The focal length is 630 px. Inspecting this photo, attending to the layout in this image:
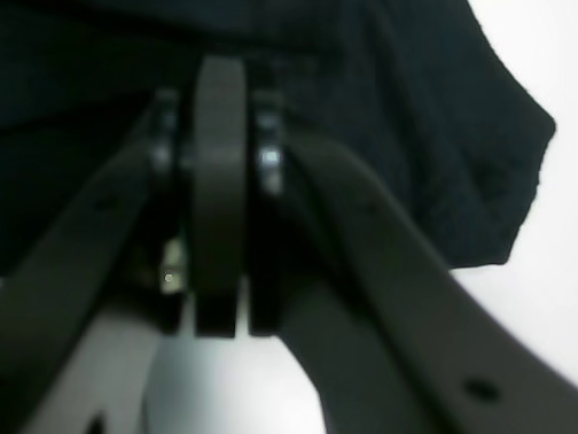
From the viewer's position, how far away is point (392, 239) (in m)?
0.082

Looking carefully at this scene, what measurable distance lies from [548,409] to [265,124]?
59mm

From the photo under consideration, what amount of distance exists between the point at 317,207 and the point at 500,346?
0.032 m

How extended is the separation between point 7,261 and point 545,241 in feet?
0.521

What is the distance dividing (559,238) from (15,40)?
0.171 metres

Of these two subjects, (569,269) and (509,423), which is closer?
(509,423)

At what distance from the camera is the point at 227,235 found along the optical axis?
0.096m

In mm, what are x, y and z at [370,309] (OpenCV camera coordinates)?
(9, 10, 70)

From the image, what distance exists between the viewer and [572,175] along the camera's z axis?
0.659 feet

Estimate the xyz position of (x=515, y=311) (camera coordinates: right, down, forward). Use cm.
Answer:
(6.7, 2.8, 19.9)

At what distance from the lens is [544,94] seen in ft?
0.652

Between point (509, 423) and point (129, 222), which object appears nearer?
point (509, 423)

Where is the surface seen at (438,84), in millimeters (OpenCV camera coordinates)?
(44, -40, 190)

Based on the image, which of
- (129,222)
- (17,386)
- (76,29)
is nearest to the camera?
(17,386)

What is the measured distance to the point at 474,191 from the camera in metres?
0.193

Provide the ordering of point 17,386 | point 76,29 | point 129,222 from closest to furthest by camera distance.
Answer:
1. point 17,386
2. point 129,222
3. point 76,29

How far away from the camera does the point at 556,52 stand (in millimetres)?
199

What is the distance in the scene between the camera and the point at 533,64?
0.198m

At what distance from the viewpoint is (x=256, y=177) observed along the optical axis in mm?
98

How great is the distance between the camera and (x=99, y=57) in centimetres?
17.2

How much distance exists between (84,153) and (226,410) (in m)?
0.085

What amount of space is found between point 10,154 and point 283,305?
10.7 centimetres

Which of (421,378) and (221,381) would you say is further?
(221,381)
